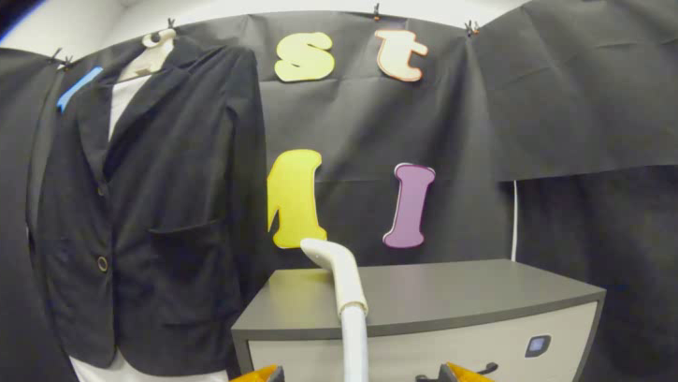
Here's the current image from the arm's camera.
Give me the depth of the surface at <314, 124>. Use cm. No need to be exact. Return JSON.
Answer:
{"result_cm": 93}
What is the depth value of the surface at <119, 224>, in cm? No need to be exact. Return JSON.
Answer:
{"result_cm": 37}
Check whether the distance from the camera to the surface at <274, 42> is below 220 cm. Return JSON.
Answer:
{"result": true}
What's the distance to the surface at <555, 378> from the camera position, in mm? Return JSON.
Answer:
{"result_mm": 295}
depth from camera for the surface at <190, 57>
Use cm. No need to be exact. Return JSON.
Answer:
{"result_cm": 46}
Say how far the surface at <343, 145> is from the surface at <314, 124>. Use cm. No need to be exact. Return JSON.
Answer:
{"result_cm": 12}
